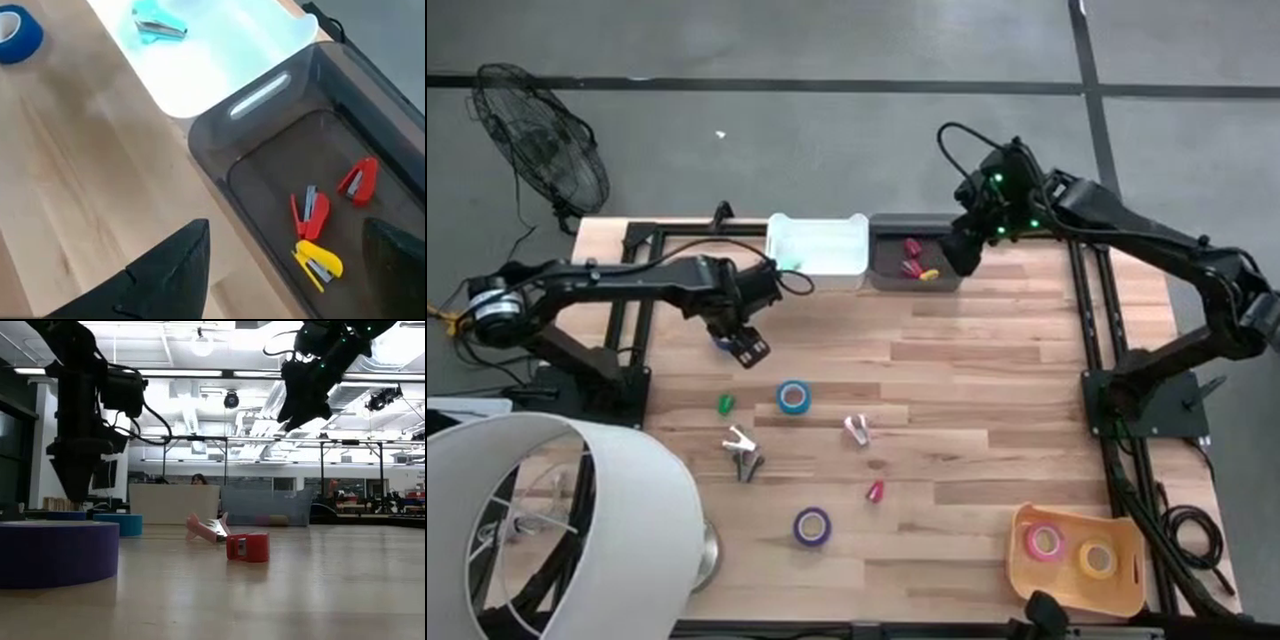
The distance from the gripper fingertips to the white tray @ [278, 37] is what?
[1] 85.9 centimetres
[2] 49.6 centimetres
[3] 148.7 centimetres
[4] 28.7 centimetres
4
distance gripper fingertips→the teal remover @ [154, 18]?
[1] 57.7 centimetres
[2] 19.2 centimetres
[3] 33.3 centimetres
3
